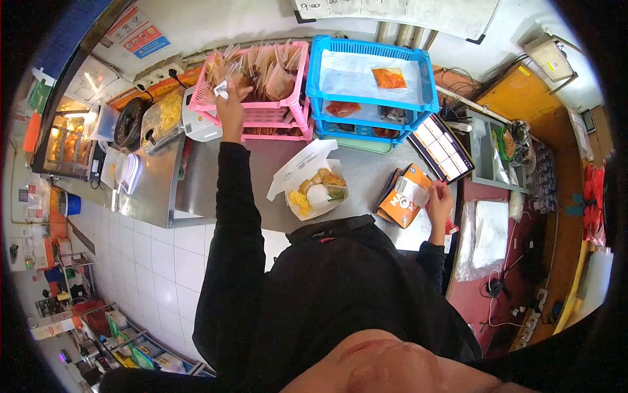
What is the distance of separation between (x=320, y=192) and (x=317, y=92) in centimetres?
34.4

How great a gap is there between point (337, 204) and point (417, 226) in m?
0.33

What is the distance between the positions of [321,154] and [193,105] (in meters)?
0.42

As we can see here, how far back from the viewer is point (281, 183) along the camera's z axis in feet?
2.06

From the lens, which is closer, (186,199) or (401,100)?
(401,100)

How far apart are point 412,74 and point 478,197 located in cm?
58.6

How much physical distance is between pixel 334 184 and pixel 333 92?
0.31 meters

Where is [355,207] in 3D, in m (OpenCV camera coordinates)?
(0.154, 0.022, 0.701)

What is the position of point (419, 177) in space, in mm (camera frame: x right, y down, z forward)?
(332, -73, 559)

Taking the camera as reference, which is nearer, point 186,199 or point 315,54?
point 315,54

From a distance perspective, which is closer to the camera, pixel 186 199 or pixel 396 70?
pixel 396 70

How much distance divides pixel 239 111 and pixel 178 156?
0.53 meters

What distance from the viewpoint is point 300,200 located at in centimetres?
71.3

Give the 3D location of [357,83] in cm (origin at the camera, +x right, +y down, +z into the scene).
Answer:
(11.4, -29.2, 43.0)

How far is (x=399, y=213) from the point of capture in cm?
56.4

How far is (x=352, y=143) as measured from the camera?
690 millimetres

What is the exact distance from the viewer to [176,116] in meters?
0.66

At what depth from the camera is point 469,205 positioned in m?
0.58

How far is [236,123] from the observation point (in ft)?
1.25

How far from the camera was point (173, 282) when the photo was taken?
1611 mm

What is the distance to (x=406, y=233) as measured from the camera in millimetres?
681
